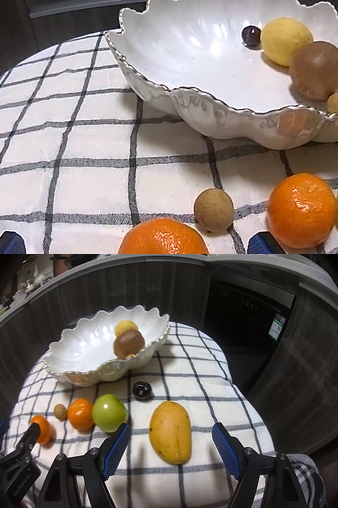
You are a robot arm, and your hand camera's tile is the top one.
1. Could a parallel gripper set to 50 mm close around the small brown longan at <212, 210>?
Yep
